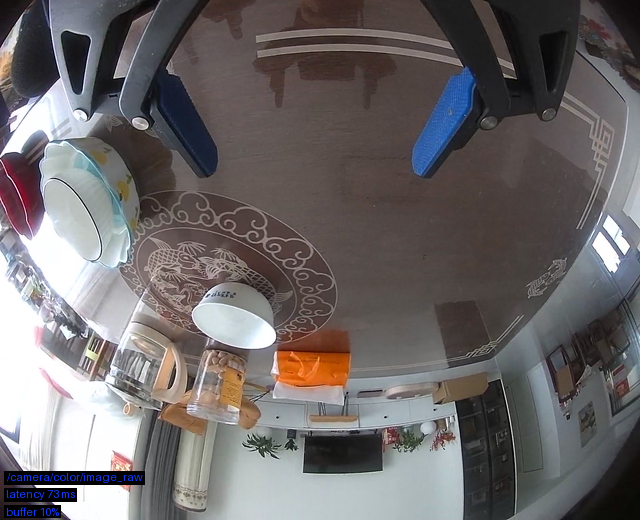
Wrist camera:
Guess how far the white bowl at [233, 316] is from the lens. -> about 32.4cm
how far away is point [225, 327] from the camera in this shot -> about 31.8cm
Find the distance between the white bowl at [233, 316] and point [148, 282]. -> about 15.9cm
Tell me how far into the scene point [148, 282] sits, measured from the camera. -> about 32.9cm
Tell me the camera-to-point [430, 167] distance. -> about 9.7cm
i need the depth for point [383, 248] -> about 26.2cm
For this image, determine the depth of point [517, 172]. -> about 18.5cm
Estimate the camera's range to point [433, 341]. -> about 40.9cm
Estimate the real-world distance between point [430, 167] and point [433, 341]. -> about 42.0cm
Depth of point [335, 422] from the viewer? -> about 209.5cm
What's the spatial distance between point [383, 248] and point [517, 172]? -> about 17.6cm
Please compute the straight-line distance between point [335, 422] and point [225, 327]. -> about 252.5cm
